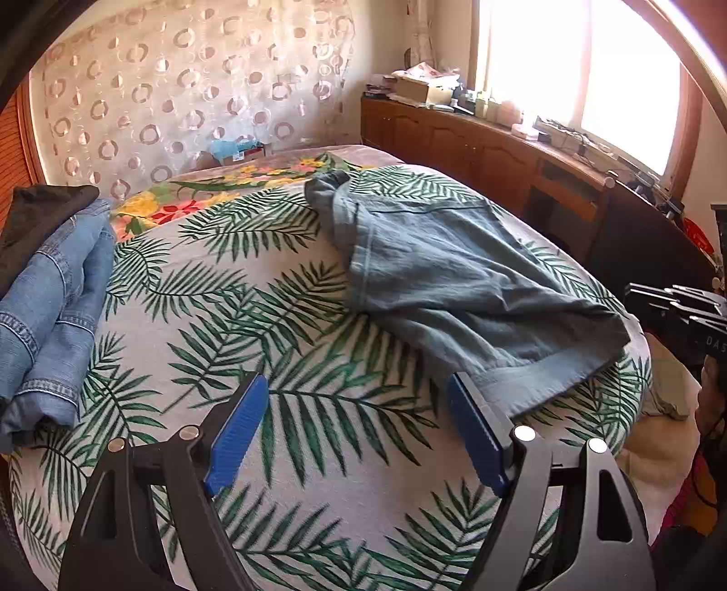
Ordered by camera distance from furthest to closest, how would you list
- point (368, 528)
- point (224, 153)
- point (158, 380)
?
point (224, 153), point (158, 380), point (368, 528)

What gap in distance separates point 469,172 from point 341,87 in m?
1.154

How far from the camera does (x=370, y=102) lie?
5.419 feet

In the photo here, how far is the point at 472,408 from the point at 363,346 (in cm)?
10.3

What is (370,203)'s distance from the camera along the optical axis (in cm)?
31.6

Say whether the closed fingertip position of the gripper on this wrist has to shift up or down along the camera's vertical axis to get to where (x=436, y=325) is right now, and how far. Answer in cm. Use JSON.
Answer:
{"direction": "up", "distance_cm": 2.3}

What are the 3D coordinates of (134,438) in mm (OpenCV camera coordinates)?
(-143, 85, 122)

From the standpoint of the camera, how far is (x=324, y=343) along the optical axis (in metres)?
0.183

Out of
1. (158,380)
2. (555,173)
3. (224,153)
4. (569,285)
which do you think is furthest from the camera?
(224,153)

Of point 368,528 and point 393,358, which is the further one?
point 393,358

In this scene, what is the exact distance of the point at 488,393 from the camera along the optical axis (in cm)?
14.1

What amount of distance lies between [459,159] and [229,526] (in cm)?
162.5

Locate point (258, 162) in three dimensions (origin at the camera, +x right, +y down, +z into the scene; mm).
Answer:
(-467, -679, 1153)

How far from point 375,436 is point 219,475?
9.4cm

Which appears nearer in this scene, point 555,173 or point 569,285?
point 569,285

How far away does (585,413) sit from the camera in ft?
0.462

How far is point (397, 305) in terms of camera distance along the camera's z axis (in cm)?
18.5

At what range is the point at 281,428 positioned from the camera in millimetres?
142

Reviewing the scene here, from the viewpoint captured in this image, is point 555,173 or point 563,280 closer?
point 563,280

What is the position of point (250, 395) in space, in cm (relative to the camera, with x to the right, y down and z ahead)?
(-4.0, 3.4, 9.8)

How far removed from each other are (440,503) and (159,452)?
12.9 cm

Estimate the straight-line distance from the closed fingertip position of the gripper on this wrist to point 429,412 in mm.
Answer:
54

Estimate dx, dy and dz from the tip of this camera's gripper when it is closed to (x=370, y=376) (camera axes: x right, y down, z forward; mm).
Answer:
(9, 8, 37)

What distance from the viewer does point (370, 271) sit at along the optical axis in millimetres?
194

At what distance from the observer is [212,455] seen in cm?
6.5

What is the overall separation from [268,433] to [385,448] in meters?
0.065

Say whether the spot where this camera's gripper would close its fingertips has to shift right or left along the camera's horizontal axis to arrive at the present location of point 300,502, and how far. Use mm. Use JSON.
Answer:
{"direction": "left", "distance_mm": 28}
